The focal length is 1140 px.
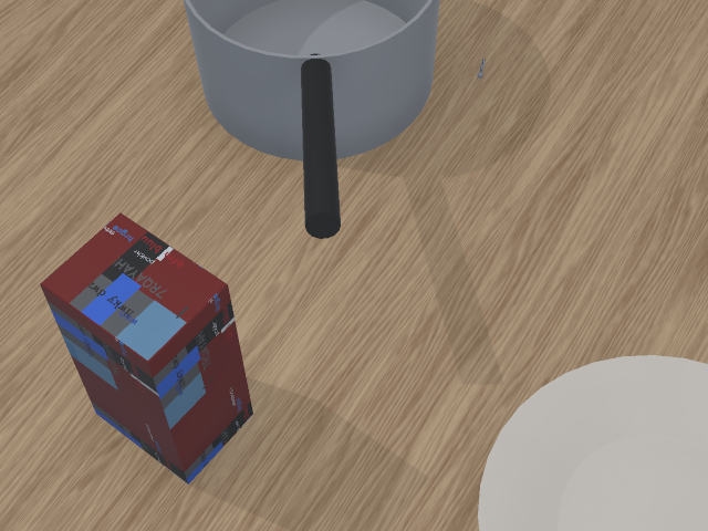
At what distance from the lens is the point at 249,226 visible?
86.6cm

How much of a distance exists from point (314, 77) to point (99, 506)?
0.322 meters

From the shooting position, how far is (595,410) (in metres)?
0.756

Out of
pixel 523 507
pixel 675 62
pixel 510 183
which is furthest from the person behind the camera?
pixel 675 62

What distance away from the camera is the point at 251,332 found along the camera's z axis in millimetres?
811

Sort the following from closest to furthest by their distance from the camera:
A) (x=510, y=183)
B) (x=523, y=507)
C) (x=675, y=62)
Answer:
(x=523, y=507) → (x=510, y=183) → (x=675, y=62)

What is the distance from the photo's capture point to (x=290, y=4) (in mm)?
1002

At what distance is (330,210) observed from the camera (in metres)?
0.690

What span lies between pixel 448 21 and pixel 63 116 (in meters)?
0.339

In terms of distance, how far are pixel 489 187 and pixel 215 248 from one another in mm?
217

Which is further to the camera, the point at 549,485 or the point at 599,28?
the point at 599,28

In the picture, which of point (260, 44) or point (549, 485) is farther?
point (260, 44)

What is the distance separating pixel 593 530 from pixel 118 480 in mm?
308

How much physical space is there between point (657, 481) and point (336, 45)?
0.456m

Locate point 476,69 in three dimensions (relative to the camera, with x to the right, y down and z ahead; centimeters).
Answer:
(10.3, -16.5, 95.7)

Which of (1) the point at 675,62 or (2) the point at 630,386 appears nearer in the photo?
(2) the point at 630,386

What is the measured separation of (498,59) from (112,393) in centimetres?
45.2

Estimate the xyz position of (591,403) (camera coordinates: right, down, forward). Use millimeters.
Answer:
(158, 92, 757)

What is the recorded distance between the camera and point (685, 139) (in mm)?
907

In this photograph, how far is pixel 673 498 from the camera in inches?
28.61

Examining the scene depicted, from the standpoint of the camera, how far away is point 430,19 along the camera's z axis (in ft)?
2.803

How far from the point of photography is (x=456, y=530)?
722mm

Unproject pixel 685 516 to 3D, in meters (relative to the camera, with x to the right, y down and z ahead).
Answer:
(0.210, 0.159, 0.720)
